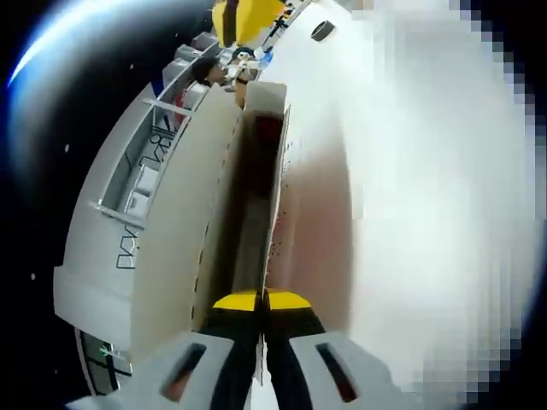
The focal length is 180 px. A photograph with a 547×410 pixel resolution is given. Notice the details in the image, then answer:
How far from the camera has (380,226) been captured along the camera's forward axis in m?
0.11

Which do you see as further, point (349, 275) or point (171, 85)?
point (171, 85)

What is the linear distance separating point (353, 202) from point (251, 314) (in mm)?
119

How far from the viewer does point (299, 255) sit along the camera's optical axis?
184 mm

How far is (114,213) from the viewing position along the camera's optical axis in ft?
4.20

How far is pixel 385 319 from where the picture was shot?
0.267 feet

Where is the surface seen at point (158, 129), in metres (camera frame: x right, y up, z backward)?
(-1.676, 1.207, -2.221)

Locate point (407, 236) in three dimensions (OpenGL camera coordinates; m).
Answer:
(0.091, -0.018, -0.090)

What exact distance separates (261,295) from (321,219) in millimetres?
99

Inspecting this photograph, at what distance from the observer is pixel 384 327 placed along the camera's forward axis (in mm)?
79

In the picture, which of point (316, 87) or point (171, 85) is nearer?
point (316, 87)

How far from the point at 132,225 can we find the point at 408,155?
2.51 m

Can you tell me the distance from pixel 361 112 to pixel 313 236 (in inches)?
5.60

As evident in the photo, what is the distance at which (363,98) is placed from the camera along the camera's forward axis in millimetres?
152

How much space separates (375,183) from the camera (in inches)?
4.90

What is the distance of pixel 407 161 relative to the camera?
0.10 m
